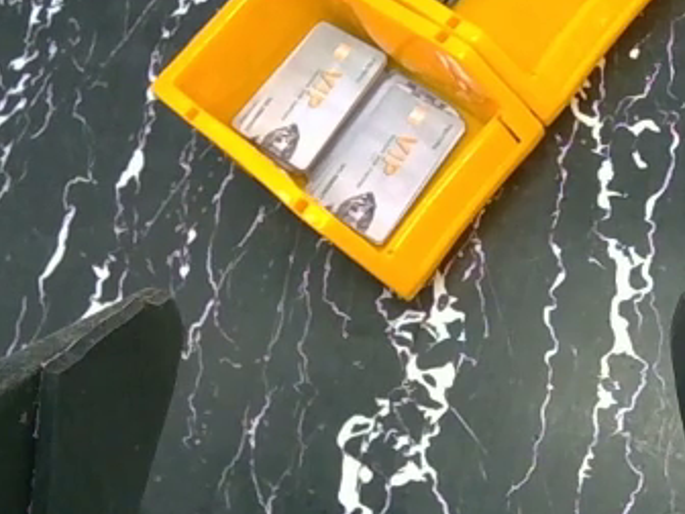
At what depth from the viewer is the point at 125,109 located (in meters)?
0.61

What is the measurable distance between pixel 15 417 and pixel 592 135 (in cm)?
43.3

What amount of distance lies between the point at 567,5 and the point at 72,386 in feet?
1.52

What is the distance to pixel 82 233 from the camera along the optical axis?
1.929 feet

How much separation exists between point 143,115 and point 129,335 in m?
0.49

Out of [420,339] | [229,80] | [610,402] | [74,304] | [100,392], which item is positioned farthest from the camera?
[74,304]

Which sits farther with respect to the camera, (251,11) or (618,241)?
(251,11)

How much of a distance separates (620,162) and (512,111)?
7.3cm

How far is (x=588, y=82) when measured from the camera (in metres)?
0.50

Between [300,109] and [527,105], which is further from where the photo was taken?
[300,109]

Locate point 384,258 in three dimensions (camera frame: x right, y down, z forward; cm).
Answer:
(2.3, 0.0, 45.3)

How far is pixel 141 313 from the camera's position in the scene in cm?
13.8

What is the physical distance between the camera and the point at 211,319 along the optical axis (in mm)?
537

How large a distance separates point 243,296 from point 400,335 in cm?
10.1

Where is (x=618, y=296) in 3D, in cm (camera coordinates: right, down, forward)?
(14.7, 2.1, 45.6)

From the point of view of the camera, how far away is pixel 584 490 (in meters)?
0.43

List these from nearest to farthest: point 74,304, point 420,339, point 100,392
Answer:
point 100,392
point 420,339
point 74,304

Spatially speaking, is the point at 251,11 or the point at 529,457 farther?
the point at 251,11

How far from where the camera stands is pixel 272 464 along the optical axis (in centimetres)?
49.7

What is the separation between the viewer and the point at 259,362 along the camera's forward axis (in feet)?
1.70

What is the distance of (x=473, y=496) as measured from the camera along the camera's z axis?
1.487 feet

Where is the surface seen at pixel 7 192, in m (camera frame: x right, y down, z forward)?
(-0.219, -0.044, 0.619)

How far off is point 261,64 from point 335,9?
55mm
